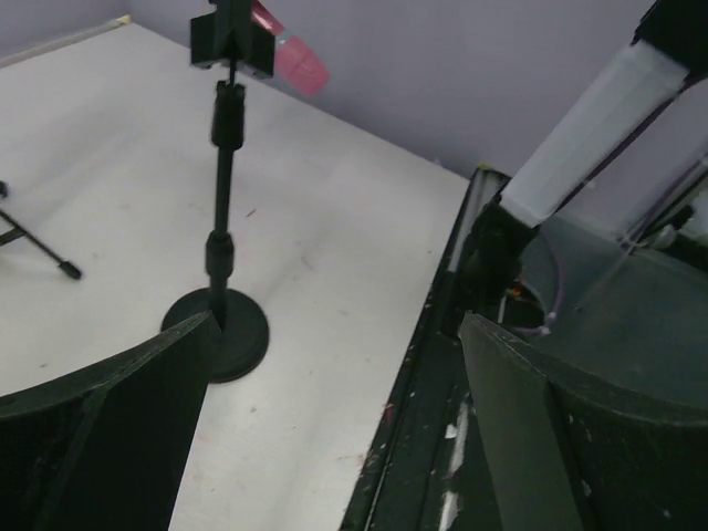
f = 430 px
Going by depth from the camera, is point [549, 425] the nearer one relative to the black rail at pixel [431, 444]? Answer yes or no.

yes

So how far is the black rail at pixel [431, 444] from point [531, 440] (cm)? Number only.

38.0

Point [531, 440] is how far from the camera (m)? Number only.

0.091

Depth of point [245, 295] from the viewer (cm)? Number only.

48.0

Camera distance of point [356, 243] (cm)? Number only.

59.6

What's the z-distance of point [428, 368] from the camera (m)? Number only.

0.500

